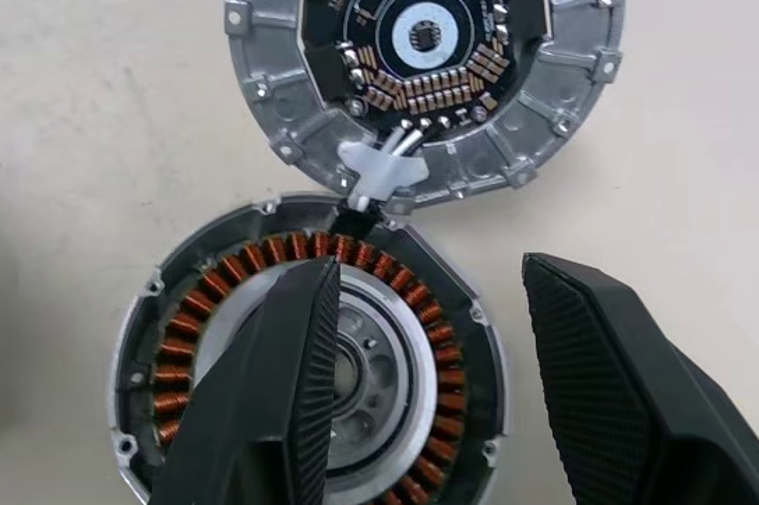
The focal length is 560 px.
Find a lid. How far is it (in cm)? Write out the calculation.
Location: (423, 23)
Endpoints: (230, 43), (618, 43)
Size in the image = 618 − 230 = 388 px
Physical size ≈ 9.3 cm
Distance from the camera = focal length × physical size ÷ size in the image = 560 × 9.3 ÷ 388 = 13.4 cm
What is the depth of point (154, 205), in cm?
16.4
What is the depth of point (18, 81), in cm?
16.8
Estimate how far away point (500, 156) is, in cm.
14.9
